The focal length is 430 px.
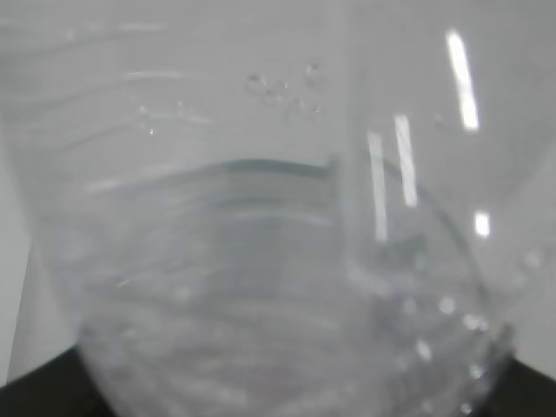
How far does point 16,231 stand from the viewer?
0.425 meters

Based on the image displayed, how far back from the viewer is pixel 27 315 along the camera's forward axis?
40.2 cm

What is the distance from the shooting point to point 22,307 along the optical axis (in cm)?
40.1
